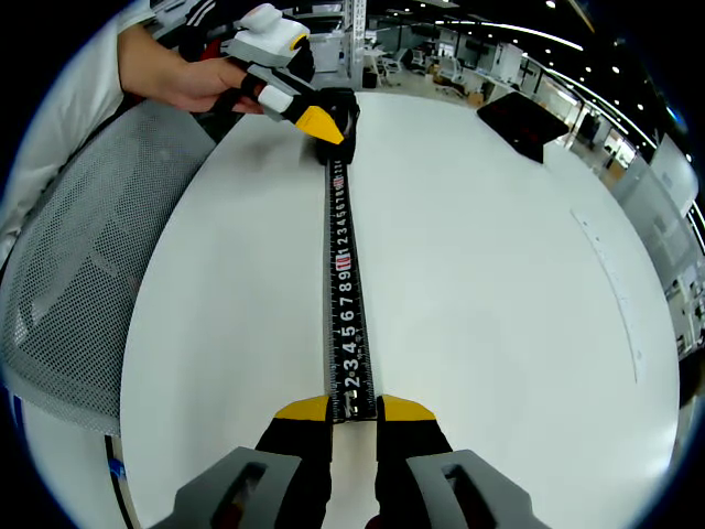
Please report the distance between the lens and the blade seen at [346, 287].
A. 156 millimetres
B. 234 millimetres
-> A. 156 millimetres
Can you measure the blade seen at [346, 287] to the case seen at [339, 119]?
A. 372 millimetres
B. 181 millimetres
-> B. 181 millimetres
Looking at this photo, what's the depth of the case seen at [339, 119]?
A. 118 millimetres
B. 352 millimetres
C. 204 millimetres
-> C. 204 millimetres
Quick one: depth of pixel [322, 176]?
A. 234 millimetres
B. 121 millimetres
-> A. 234 millimetres
